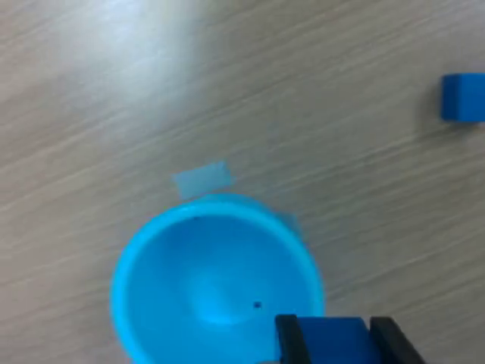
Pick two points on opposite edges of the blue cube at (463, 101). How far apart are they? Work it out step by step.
Physical size: about 2.5 cm
Opposite edges: (463, 73), (463, 122)
Size in the image = 122 - 73 = 49 px
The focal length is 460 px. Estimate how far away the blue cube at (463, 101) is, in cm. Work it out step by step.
Depth = focal length * physical size / size in the image = 460 * 2.5 / 49 = 23.5 cm
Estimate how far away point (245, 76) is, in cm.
27.3
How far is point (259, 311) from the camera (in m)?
0.286
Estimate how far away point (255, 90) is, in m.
0.274
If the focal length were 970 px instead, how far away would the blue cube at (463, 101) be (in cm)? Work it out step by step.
Depth = focal length * physical size / size in the image = 970 * 2.5 / 49 = 49.5 cm
